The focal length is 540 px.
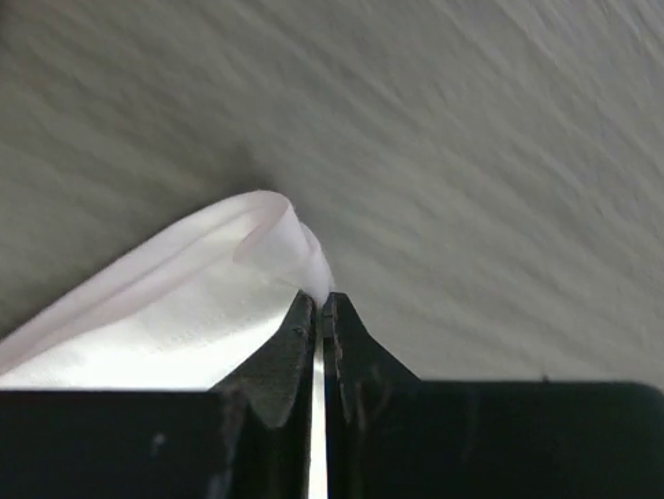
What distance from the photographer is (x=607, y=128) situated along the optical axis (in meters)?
0.18

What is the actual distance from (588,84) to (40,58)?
0.16 m

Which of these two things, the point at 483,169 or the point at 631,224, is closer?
the point at 483,169

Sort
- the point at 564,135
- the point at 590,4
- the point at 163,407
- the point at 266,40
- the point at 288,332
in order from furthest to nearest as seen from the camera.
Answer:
1. the point at 564,135
2. the point at 590,4
3. the point at 266,40
4. the point at 288,332
5. the point at 163,407

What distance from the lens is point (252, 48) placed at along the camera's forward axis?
0.13 m

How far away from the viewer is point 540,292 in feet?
0.69

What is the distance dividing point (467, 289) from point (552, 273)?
0.129 ft

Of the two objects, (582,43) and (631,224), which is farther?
(631,224)

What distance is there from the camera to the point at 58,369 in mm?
149

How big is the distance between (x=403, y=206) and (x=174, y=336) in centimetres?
7.9

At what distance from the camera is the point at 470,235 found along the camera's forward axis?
0.602 feet

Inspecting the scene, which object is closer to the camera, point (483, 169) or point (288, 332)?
point (288, 332)

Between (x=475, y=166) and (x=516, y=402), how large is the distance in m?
0.14

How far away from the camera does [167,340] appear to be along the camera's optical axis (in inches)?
6.18

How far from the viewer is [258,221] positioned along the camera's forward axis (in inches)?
5.92

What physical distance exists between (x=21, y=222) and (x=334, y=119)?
0.272 feet

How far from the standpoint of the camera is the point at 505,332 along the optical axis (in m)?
0.21

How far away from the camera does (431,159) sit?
0.16m

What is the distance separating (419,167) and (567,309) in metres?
0.10

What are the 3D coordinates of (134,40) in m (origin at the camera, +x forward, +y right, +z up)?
(0.119, -0.044, 0.047)

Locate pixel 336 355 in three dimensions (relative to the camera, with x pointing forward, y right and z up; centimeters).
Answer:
(9.8, 0.1, -1.9)

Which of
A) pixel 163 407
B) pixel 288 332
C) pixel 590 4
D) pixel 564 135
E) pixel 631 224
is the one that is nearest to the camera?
pixel 163 407

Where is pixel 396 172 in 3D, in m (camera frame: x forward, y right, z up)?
(0.161, 0.019, 0.023)
